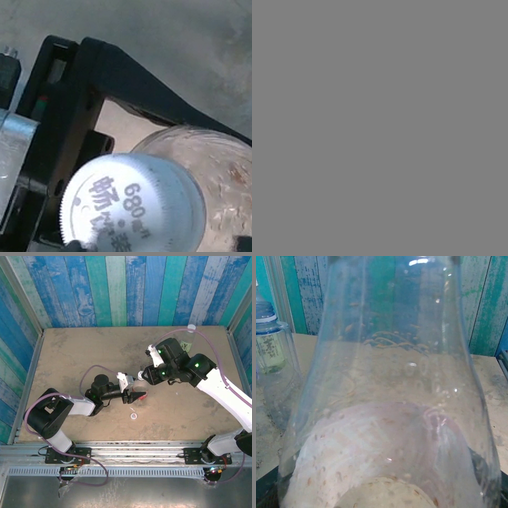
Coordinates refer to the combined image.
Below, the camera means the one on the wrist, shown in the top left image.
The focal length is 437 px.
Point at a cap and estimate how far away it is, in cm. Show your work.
Position in the image: (131, 221)
Opposite edges: (61, 222), (205, 215)
Span in pixels = sqrt((205 - 61)^2 + (222 - 215)^2) = 144 px
True span: about 3.5 cm
Depth = focal length * true span / span in pixels = 437 * 3.5 / 144 = 10.6 cm
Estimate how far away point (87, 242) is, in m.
0.098
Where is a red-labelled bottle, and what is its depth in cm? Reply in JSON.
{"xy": [233, 182], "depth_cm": 18.2}
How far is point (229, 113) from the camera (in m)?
0.360
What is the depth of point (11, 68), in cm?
13.5
